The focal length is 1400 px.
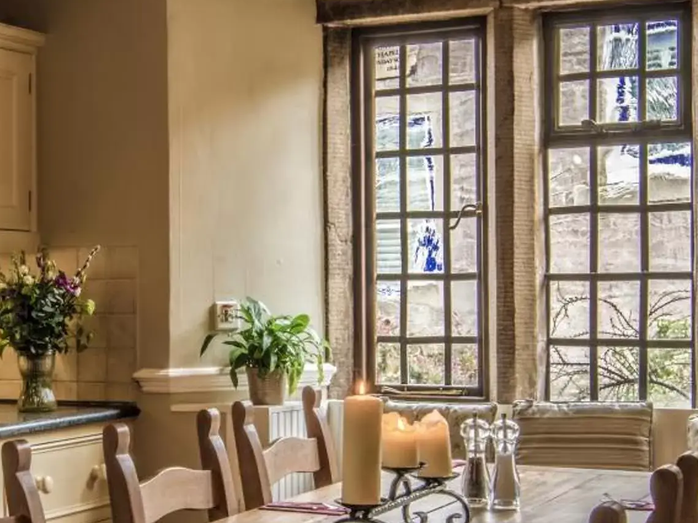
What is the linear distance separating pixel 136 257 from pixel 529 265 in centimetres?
131

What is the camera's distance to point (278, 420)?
4.62 meters

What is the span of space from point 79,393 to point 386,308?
1.13m

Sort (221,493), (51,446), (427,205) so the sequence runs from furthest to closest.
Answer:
(427,205) → (51,446) → (221,493)

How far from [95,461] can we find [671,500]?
2727mm

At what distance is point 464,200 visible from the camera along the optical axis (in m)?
4.90

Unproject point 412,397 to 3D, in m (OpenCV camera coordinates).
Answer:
(0.22, 0.47, 4.89)

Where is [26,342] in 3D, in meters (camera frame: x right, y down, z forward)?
(-1.02, 0.26, 4.34)

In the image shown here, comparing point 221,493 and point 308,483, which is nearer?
point 221,493

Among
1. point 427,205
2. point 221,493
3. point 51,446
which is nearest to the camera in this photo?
point 221,493

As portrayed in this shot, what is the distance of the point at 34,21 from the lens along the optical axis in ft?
15.6

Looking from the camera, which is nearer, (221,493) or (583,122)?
(221,493)

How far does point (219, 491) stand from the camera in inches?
123

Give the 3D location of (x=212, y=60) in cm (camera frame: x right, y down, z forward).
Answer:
(-46, -68, 470)

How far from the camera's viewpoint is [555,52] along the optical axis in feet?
15.7

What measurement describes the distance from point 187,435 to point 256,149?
102cm

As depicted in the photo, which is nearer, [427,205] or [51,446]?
[51,446]

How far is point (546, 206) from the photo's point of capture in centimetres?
481

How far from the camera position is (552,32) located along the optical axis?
189 inches

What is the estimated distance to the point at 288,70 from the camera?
16.2 ft

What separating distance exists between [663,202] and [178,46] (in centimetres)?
166

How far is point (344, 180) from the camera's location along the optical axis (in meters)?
5.02

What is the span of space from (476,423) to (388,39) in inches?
79.3
